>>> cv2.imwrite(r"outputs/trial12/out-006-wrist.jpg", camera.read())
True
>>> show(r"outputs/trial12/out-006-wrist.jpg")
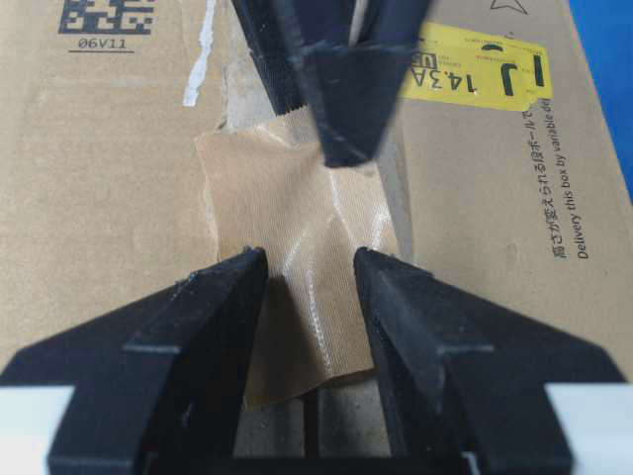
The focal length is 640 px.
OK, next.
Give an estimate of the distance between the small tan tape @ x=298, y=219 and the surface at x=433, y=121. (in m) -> 0.058m
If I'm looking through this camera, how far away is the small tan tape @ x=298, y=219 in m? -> 0.177m
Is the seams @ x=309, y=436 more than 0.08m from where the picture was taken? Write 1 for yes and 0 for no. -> 1
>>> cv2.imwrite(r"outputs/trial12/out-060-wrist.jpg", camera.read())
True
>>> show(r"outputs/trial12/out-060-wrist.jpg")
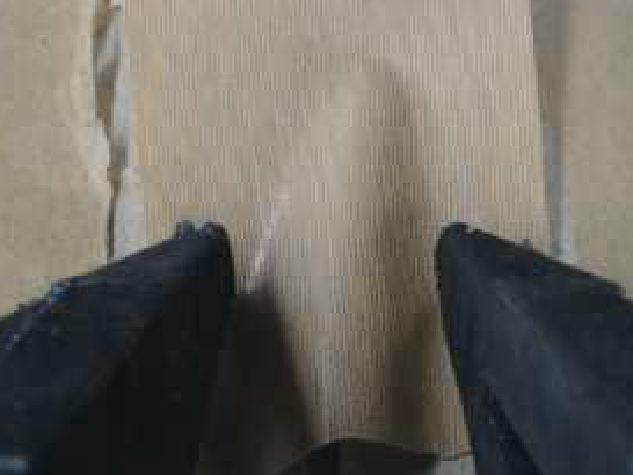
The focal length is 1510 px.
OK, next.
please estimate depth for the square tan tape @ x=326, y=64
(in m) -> 0.176m
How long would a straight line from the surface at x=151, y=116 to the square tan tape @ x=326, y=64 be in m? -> 0.021m
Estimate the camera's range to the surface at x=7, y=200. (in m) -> 0.179m
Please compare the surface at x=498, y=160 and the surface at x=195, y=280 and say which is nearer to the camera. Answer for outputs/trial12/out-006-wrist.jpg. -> the surface at x=195, y=280
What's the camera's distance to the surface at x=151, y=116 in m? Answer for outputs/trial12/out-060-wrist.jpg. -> 0.177m
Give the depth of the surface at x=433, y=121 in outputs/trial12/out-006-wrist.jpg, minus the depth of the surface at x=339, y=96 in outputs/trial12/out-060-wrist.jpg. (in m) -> 0.027m
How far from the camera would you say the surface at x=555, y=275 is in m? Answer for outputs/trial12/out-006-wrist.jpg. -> 0.186m
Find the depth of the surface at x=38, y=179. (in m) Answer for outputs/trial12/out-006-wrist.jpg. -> 0.186m
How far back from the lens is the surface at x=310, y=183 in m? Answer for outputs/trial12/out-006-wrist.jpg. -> 0.182m
